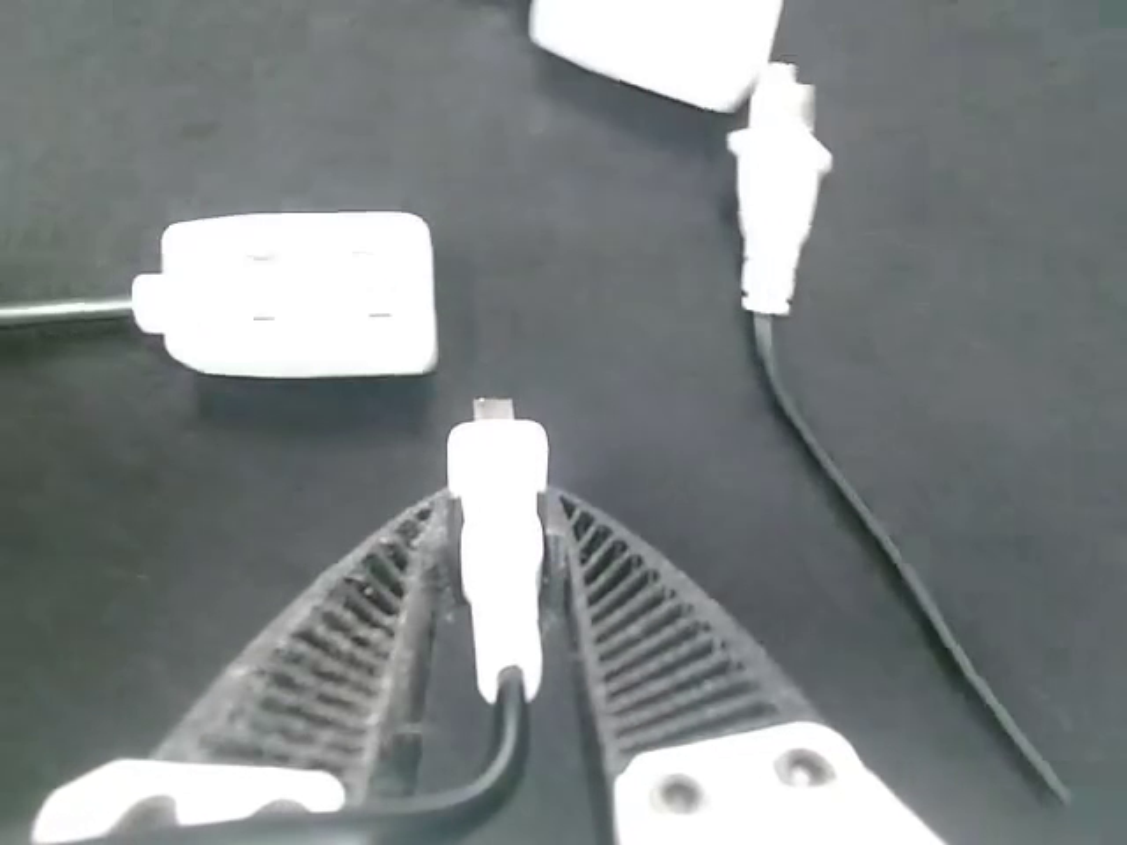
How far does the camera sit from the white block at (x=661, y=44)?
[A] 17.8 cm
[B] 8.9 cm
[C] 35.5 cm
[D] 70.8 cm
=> [A]
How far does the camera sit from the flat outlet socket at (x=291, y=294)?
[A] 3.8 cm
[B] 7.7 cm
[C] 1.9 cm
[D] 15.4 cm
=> [D]
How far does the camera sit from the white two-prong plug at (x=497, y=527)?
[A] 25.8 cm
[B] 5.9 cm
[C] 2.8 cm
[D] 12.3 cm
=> [D]
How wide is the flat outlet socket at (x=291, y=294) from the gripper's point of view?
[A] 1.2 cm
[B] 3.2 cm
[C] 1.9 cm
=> [B]
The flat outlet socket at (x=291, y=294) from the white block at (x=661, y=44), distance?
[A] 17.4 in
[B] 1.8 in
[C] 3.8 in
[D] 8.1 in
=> [C]
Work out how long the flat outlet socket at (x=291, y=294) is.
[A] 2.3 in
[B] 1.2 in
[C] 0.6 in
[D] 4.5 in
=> [A]
